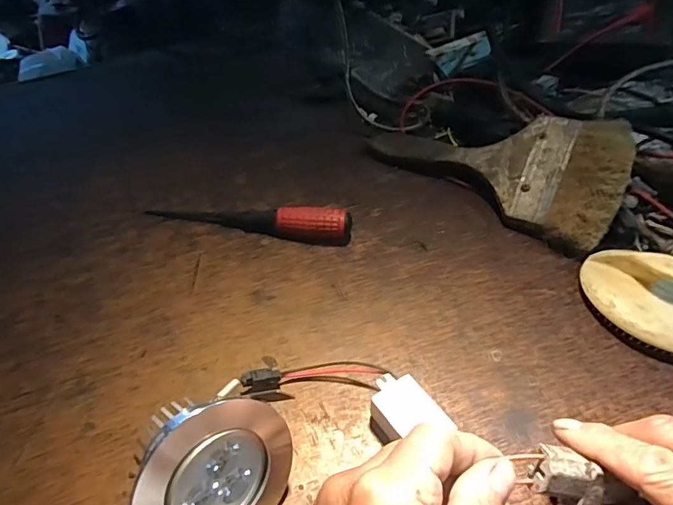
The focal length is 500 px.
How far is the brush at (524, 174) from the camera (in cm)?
41.0
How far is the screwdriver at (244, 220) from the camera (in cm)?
40.2
